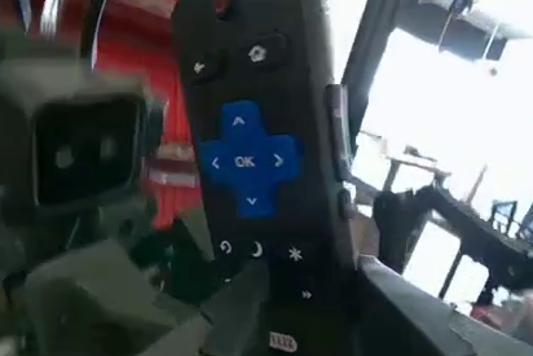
finger alignment to the black remote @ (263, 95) ... left: 0.5 in, up: 1.8 in
